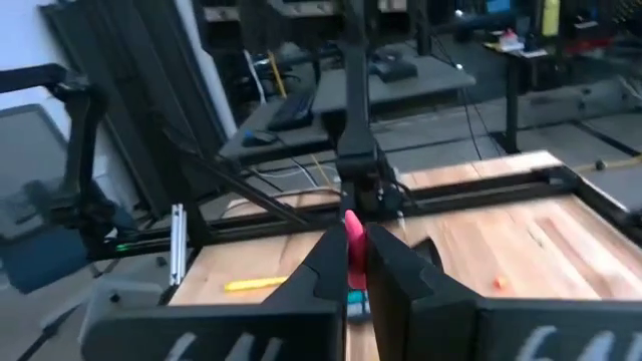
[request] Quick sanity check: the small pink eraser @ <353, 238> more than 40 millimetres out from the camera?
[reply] Yes.
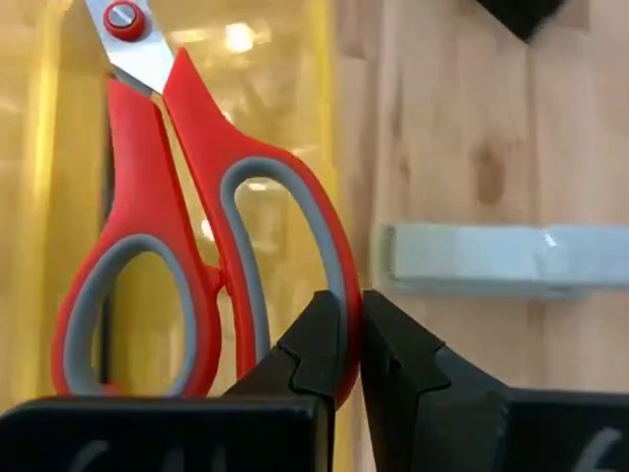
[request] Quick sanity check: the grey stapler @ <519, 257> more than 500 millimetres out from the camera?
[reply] No.
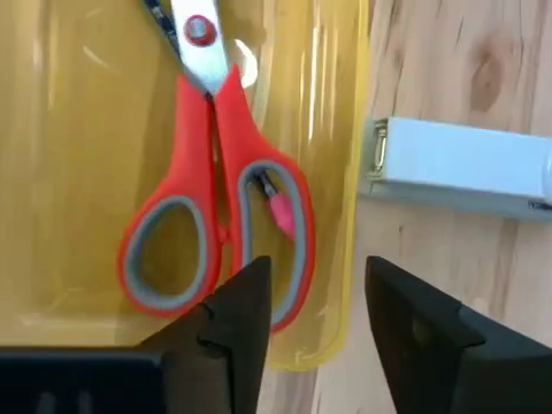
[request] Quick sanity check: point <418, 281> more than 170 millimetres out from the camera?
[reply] No.
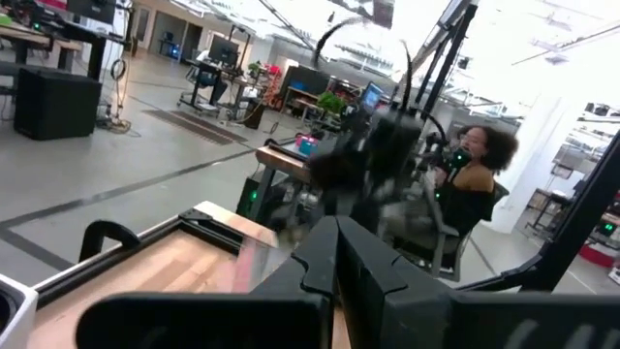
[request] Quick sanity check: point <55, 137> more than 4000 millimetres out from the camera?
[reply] No.
